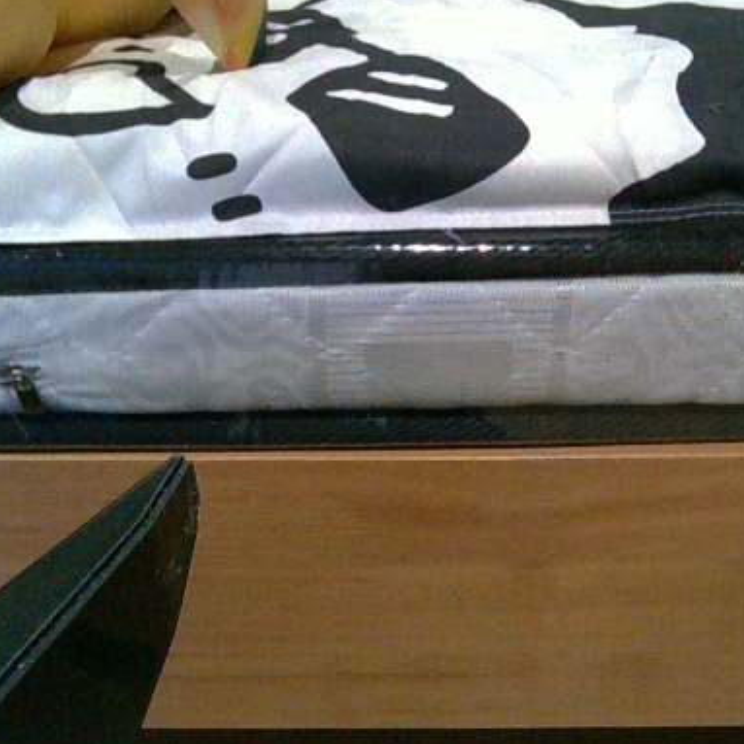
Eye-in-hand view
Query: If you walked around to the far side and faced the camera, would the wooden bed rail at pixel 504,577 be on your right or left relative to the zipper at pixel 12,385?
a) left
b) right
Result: a) left
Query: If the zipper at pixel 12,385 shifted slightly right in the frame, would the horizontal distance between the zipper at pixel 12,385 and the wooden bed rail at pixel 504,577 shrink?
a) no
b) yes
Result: b) yes
